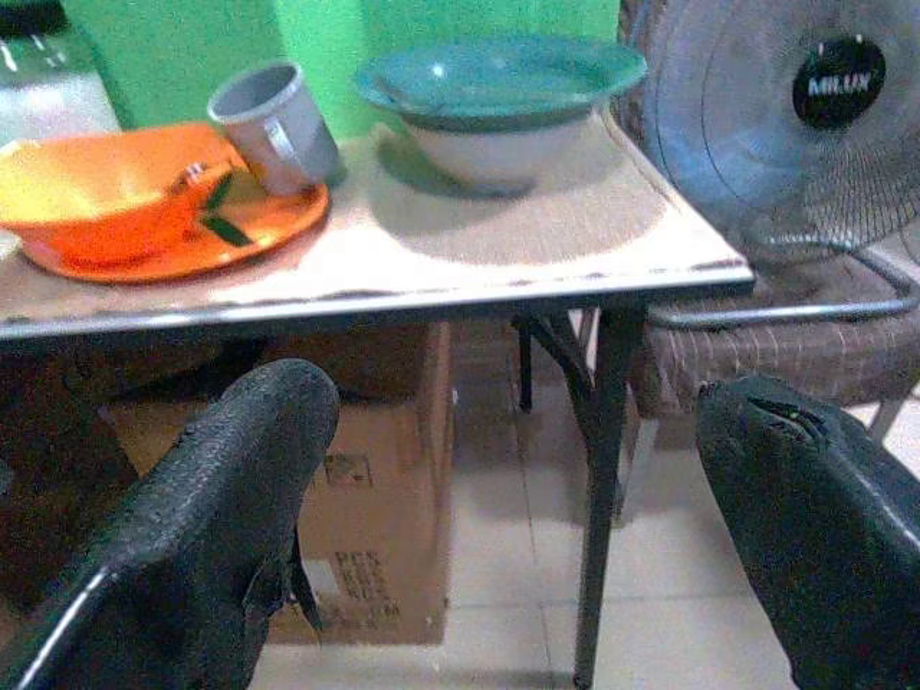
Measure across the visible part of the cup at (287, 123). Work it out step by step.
Real size ≈ 6.7 cm
Edges: (236, 147), (318, 110)
Size in the image = √((318 - 236)² + (147 - 110)²) = 90 px
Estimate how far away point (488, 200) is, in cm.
44.9
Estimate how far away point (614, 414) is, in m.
0.480
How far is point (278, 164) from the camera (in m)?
0.417
